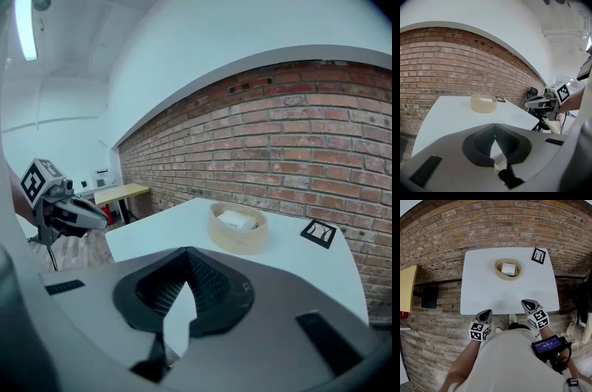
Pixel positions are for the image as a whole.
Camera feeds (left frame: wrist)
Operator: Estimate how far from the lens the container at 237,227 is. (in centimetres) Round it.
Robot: 29
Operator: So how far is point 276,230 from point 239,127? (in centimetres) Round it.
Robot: 50
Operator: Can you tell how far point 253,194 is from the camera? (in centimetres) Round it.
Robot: 56
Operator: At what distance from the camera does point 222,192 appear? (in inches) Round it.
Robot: 27
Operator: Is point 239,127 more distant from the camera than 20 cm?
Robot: yes
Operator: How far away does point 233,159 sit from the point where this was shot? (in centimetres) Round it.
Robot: 59
